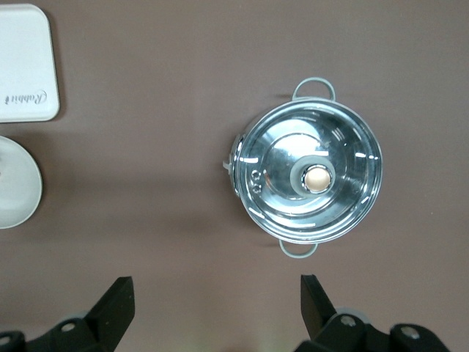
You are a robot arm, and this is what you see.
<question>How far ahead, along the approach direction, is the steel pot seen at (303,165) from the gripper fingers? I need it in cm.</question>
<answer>I'd say 27.1 cm.</answer>
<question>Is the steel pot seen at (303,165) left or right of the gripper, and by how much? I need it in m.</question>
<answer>Approximately 0.115 m to the right.</answer>
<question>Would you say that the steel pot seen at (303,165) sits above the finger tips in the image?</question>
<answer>Yes.</answer>
